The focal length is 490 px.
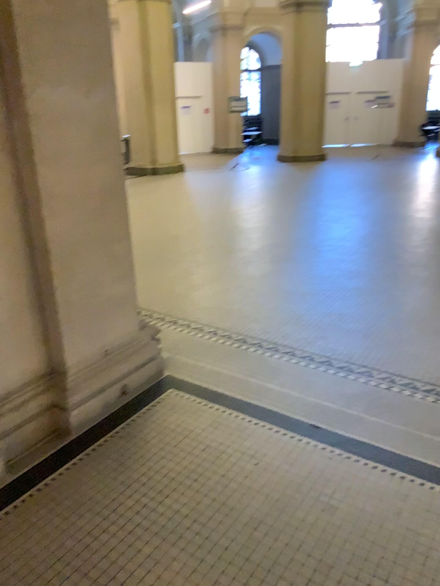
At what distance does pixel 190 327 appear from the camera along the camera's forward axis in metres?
3.70

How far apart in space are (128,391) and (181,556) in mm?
1120

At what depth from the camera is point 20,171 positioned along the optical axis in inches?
85.4

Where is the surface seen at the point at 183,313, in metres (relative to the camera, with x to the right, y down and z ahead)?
(-0.29, 0.22, 3.93)

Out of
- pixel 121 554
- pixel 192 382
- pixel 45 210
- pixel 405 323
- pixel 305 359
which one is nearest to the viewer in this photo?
pixel 121 554

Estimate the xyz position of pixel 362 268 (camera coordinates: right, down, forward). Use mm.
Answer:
(1422, -186, 4840)

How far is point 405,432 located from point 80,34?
246cm

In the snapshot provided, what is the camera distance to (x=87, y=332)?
2590mm

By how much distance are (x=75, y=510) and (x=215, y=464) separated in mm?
629

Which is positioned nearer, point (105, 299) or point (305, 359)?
point (105, 299)

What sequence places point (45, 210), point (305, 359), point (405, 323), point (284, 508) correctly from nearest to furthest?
point (284, 508), point (45, 210), point (305, 359), point (405, 323)

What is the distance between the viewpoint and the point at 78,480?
7.12 feet

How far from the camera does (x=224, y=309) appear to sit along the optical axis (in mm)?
4004

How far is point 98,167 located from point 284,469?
172 cm

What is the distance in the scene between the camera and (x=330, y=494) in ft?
6.72

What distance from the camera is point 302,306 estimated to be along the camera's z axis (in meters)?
4.02

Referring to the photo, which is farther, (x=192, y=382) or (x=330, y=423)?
(x=192, y=382)

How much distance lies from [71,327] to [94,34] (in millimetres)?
1421

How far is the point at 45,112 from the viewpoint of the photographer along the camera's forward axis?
2.16m

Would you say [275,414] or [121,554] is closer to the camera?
[121,554]

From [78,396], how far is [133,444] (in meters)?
0.40

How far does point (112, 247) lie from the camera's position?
2.66 metres

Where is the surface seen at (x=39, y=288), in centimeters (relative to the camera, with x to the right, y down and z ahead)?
(-87, 1, 236)
